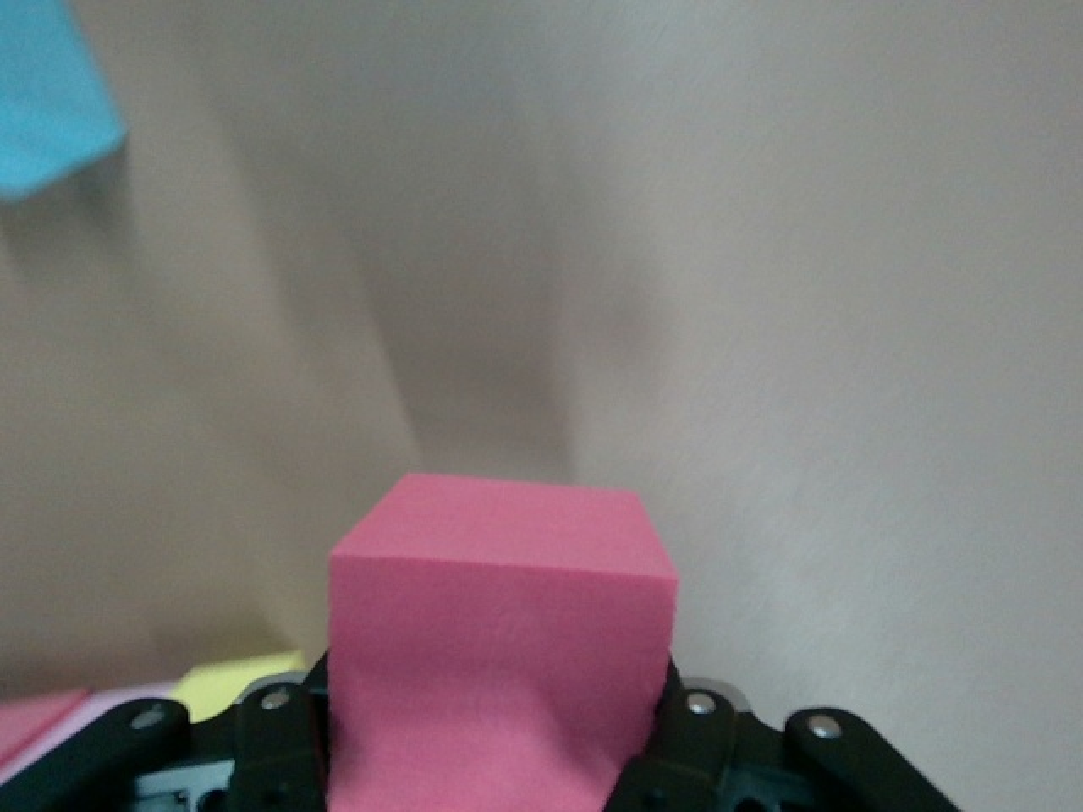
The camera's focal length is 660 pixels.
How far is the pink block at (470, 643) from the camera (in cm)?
11.6
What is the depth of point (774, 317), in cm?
24.0
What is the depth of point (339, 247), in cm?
25.8
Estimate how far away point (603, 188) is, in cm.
23.9
